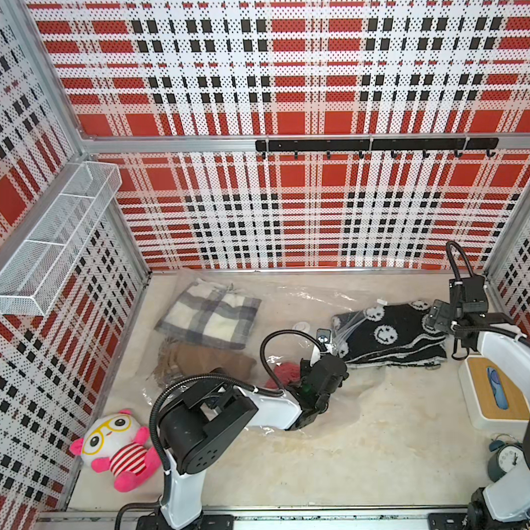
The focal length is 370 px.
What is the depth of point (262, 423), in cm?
60.9
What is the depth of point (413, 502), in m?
0.790
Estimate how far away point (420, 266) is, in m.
1.277
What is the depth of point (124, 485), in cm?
74.5
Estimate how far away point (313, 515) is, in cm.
78.1
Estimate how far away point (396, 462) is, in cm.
85.2
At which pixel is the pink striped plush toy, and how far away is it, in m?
(115, 443), 0.790 m
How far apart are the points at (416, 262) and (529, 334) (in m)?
0.406
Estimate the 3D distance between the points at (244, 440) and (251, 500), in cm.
13.2
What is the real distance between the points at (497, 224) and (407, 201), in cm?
30.1
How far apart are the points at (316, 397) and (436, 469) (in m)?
0.360
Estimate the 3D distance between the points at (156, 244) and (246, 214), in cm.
32.5
